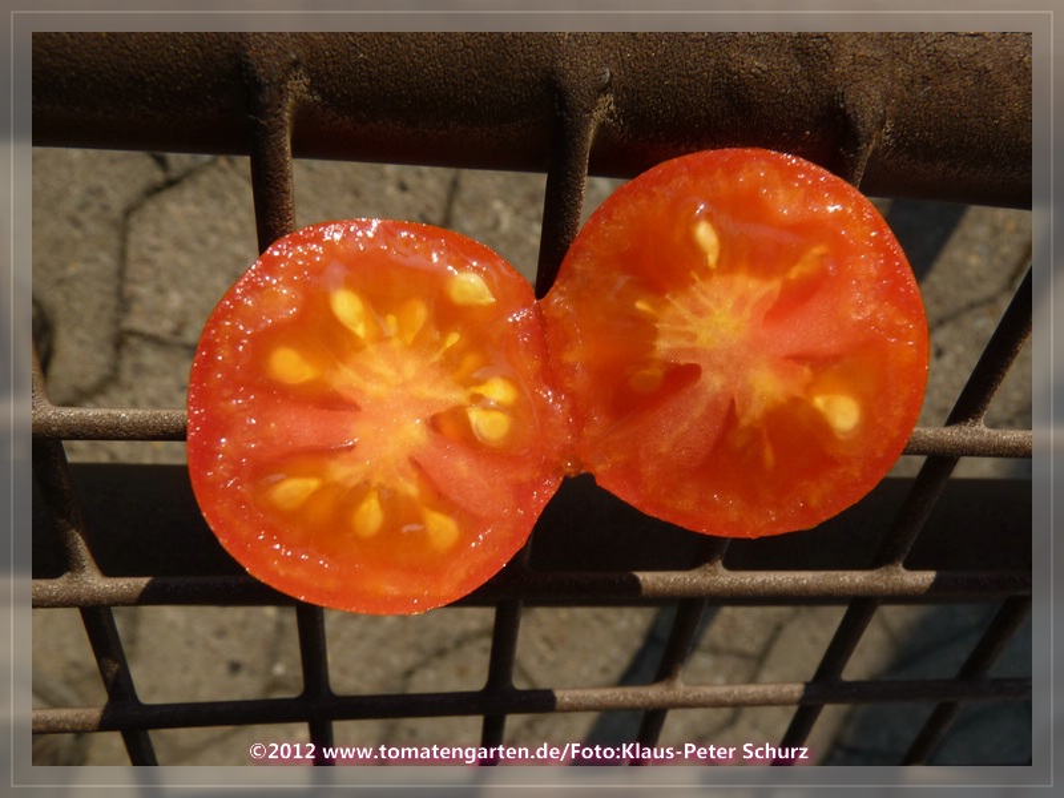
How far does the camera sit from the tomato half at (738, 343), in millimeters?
Maybe 126 mm.

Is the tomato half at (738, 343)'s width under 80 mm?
yes

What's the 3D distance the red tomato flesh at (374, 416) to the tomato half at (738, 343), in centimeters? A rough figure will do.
Around 3 cm.

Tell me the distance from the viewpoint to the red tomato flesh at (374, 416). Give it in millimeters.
The red tomato flesh at (374, 416) sits about 126 mm away.

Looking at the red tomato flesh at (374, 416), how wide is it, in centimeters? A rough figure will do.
Around 3 cm, I'd say.

